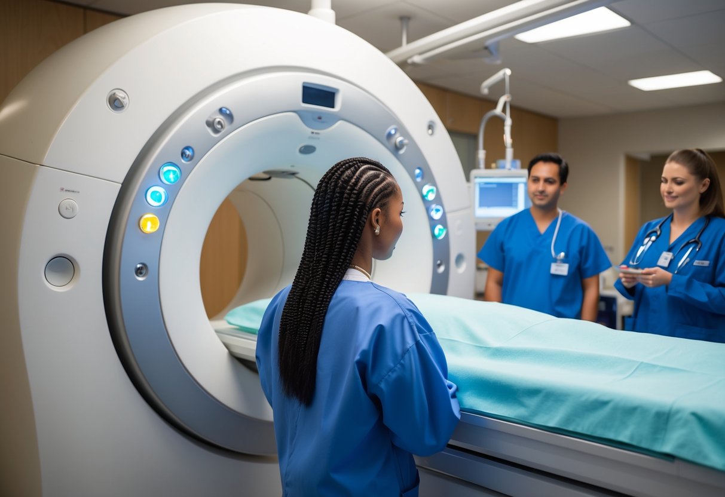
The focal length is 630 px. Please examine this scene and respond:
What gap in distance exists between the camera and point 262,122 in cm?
151

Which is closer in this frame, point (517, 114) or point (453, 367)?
point (453, 367)

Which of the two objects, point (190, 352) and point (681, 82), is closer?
point (190, 352)

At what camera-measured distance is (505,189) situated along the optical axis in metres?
2.76

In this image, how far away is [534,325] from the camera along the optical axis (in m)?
1.24

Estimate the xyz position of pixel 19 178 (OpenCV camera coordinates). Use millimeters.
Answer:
(-678, -138, 1243)

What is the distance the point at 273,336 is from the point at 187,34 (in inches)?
28.1

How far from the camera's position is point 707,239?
1.92 metres

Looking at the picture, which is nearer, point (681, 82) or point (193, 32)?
point (193, 32)

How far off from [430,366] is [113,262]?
2.43 feet

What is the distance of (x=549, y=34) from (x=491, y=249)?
1.39 m

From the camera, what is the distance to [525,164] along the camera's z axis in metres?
5.36

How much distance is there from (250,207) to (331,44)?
78cm

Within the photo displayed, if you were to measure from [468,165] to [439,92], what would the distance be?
0.71 meters

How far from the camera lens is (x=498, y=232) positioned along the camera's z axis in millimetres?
2396

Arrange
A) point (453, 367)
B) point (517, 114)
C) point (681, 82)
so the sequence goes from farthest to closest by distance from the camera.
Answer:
point (517, 114)
point (681, 82)
point (453, 367)

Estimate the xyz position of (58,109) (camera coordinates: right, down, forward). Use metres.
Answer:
(-0.61, -0.28, 1.27)

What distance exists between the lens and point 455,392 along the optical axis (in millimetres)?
1084

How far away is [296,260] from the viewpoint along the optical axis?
82.9 inches

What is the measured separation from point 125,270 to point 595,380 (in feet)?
3.10

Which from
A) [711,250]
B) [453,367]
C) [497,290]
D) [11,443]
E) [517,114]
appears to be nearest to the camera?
[453,367]

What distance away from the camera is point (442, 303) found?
1.39 metres

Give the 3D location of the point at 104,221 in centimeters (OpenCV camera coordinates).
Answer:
(-54, -6, 131)
